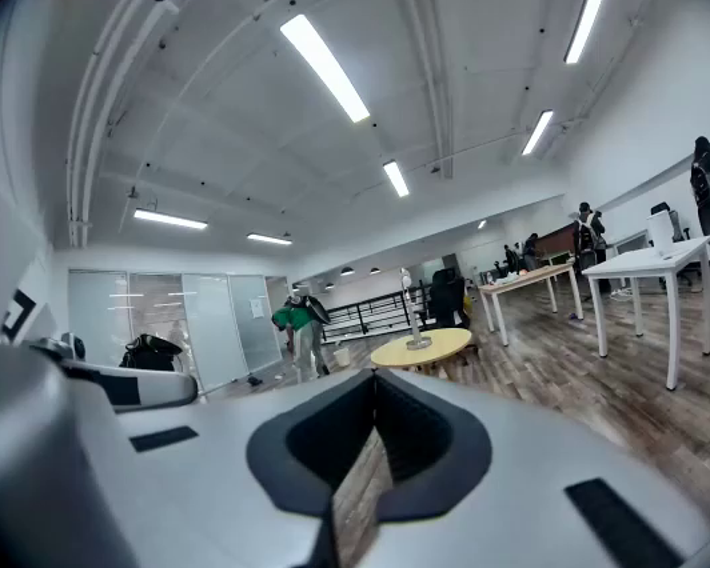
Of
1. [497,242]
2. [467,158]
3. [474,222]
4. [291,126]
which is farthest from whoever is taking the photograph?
[497,242]

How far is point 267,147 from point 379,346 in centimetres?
436.7

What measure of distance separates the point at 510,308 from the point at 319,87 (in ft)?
17.084

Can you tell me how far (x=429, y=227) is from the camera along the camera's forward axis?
4622 millimetres

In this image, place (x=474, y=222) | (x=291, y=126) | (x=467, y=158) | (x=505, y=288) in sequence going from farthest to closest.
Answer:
(x=474, y=222), (x=467, y=158), (x=291, y=126), (x=505, y=288)

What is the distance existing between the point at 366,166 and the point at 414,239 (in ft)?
6.926

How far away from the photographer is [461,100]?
7.018 feet

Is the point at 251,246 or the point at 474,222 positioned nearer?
the point at 474,222

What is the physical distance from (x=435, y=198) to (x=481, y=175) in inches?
50.54

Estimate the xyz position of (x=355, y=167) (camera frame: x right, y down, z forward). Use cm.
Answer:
(-1.6, -242.5, 379.6)

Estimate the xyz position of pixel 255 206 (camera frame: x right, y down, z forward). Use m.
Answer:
(-2.408, -1.833, 4.395)

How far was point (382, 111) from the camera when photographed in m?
2.461

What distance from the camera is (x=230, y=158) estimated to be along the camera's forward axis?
9.344ft

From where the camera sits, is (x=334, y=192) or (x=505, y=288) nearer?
(x=505, y=288)

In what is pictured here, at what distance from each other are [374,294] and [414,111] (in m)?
4.779

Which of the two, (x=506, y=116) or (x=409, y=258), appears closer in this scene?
(x=506, y=116)

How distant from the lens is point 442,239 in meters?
5.753

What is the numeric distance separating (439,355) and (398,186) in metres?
3.269

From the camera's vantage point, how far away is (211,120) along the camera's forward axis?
205.6 cm

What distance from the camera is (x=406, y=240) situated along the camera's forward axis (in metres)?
4.902

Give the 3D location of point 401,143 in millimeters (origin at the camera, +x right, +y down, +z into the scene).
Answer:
(833, -2654, 3215)

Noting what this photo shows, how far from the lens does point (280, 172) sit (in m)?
3.564

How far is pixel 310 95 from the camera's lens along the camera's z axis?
2077mm
